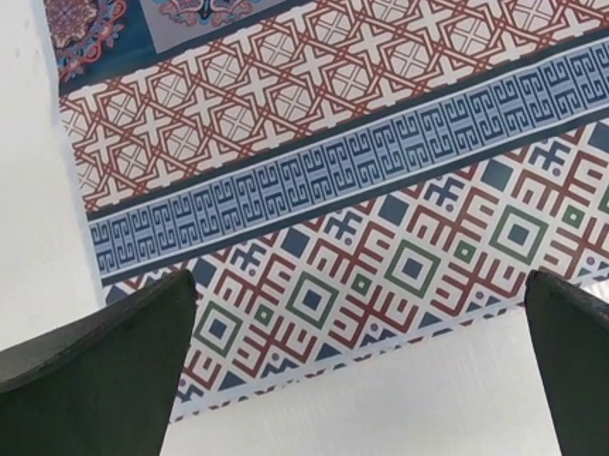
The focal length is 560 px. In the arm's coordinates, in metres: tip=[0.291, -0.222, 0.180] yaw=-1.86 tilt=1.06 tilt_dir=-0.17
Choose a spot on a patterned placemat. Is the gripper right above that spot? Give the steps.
Patterned placemat: pixel (567, 89)
Spot straight below the gripper: (425, 295)
Gap right in the image: about 0.082 m
Gap up in the image: about 0.114 m
Image right, in the arm's axes = (cos(yaw), sin(yaw)) = (cos(-1.86), sin(-1.86)) = (-0.285, -0.958)
Image up, in the arm's axes = (-sin(yaw), cos(yaw)) = (0.958, -0.285)
Move = gap right * image right + gap up * image up = 0.082 * (-0.285, -0.958) + 0.114 * (0.958, -0.285) = (0.086, -0.111) m
New position = tip + move = (0.291, -0.222) + (0.086, -0.111) = (0.377, -0.333) m
Length of the move = sqrt(0.086^2 + (-0.111)^2) = 0.140 m
Lined up (within 0.02 m)? 0.140 >= 0.02, so no
